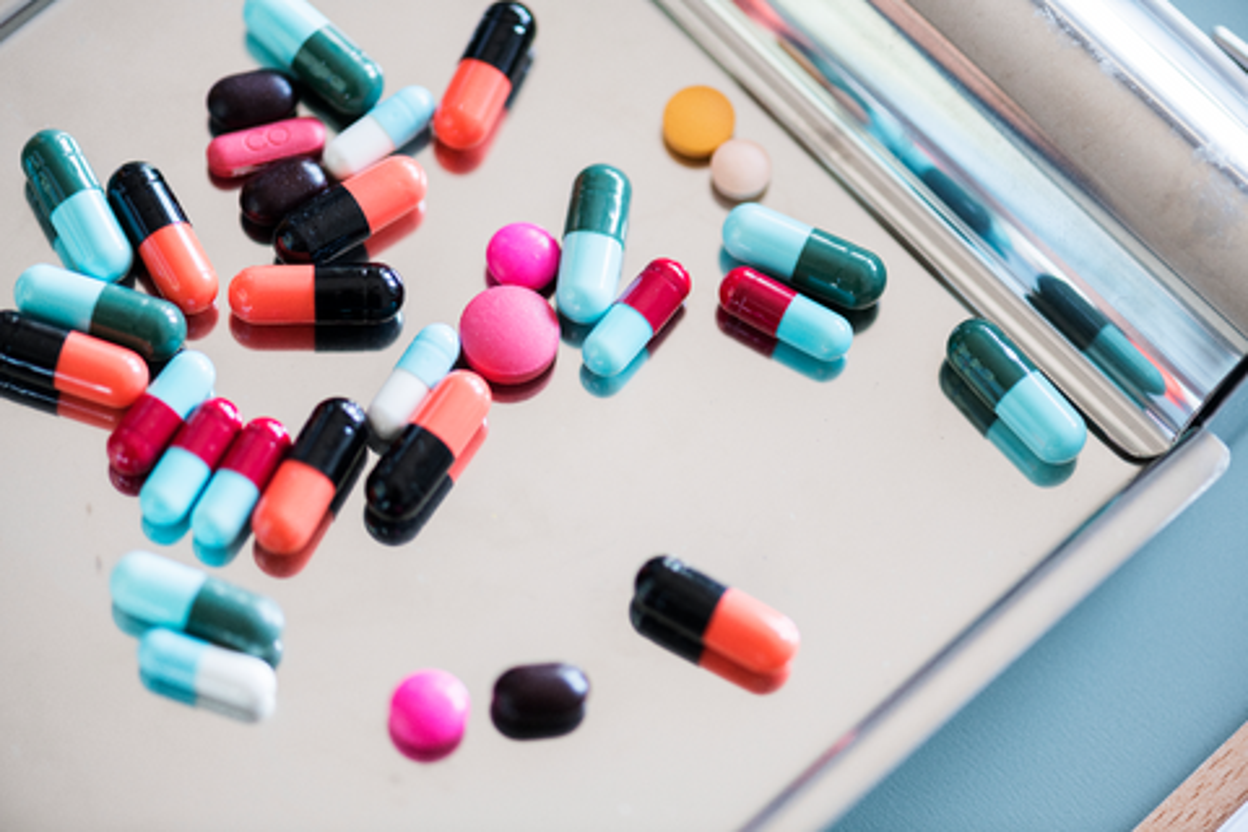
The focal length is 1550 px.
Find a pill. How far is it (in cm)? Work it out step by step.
Location: (315, 295)
Edge pixels: (230, 295), (401, 292)
Span in pixels = √((401 - 230)² + (295 - 292)²) = 171 px
Physical span ≈ 1.8 cm
Distance = focal length · physical span / span in pixels = 1550 · 1.8 / 171 = 16.3 cm
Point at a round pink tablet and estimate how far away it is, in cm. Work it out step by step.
Location: (508, 334)
Edge pixels: (469, 305), (552, 362)
Span in pixels = √((552 - 469)² + (362 - 305)²) = 101 px
Physical span ≈ 1.1 cm
Distance = focal length · physical span / span in pixels = 1550 · 1.1 / 101 = 16.9 cm
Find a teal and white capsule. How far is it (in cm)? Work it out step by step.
Location: (102, 310)
Edge pixels: (19, 282), (185, 339)
Span in pixels = √((185 - 19)² + (339 - 282)²) = 176 px
Physical span ≈ 1.8 cm
Distance = focal length · physical span / span in pixels = 1550 · 1.8 / 176 = 15.9 cm
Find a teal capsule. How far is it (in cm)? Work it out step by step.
Location: (196, 604)
Edge pixels: (113, 573), (279, 638)
Span in pixels = √((279 - 113)² + (638 - 573)²) = 178 px
Physical span ≈ 1.7 cm
Distance = focal length · physical span / span in pixels = 1550 · 1.7 / 178 = 14.8 cm
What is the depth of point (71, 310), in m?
0.161
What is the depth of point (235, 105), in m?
0.173
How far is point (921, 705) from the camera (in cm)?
15.1
